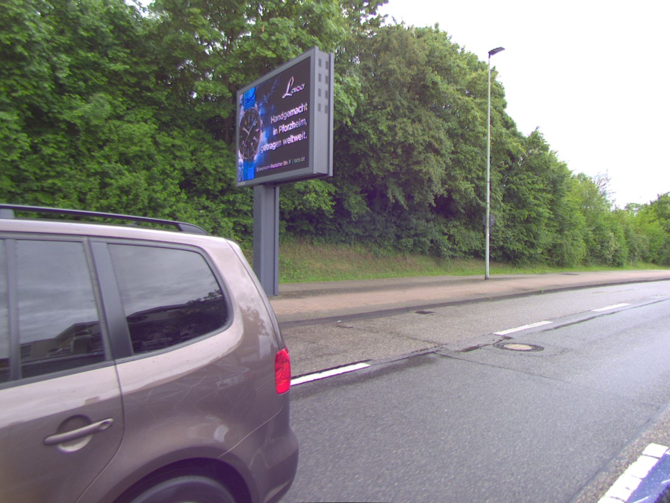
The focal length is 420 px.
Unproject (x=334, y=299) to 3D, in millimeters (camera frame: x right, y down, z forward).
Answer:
(-5, 1244, 11255)

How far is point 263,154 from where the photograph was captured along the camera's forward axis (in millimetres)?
11174

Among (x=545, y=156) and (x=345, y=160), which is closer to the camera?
(x=345, y=160)

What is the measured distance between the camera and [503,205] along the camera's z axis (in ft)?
88.3

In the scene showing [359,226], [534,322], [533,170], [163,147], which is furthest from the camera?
[533,170]

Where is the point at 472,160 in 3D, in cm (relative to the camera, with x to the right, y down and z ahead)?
(734, -470, 2199)

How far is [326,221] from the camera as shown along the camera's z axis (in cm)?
1958

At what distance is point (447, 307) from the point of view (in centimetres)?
1104

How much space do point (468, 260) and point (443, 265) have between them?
11.5ft

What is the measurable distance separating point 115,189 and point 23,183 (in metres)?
2.26

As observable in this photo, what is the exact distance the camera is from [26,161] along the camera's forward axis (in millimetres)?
11944

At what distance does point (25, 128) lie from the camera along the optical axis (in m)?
12.5

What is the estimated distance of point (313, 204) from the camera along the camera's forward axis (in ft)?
59.6

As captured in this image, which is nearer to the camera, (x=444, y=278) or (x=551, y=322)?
(x=551, y=322)

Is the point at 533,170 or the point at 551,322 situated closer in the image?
the point at 551,322

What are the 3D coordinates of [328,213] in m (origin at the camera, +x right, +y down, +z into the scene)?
(-0.33, -1.82, 20.66)

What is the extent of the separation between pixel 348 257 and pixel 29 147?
12.7 meters

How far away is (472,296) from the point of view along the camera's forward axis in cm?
1272

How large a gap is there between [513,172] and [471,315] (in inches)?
895

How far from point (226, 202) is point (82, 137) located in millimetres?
5293

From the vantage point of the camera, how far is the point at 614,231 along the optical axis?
39.2m

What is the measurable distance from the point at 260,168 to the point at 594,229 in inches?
1392

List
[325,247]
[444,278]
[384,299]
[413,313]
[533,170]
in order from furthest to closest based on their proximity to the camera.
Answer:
[533,170] > [325,247] > [444,278] > [384,299] > [413,313]
